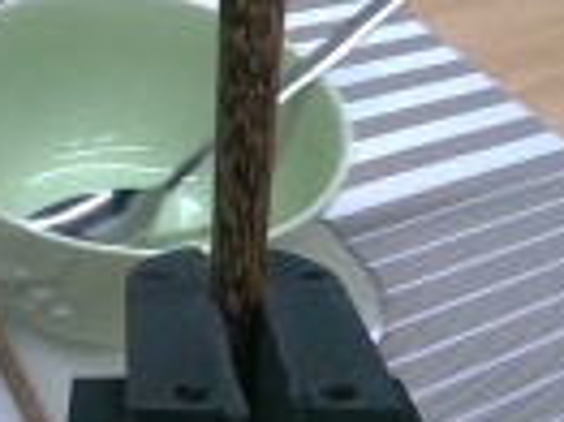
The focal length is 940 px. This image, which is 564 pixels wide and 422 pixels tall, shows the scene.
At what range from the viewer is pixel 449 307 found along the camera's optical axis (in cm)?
32.4

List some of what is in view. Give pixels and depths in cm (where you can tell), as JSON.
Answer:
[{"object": "metal spoon", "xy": [359, 15]}, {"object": "dark brown chopstick", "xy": [260, 19]}, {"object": "green bowl", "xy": [122, 118], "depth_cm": 30.8}]

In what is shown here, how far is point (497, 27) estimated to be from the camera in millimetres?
477

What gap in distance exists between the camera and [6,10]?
0.911 ft

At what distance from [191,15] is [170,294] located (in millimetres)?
216

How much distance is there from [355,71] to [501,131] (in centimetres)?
6.6

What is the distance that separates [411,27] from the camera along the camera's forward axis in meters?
0.459

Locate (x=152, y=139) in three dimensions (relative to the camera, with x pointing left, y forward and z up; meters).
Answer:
(0.044, 0.311, 0.024)

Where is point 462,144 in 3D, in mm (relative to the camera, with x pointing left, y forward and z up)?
(-71, 398, 26)

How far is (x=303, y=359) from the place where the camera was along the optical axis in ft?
0.275

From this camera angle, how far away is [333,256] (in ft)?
1.001

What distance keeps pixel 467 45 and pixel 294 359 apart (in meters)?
0.394

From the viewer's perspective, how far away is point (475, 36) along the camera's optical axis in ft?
1.534

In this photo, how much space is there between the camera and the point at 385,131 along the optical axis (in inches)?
15.46
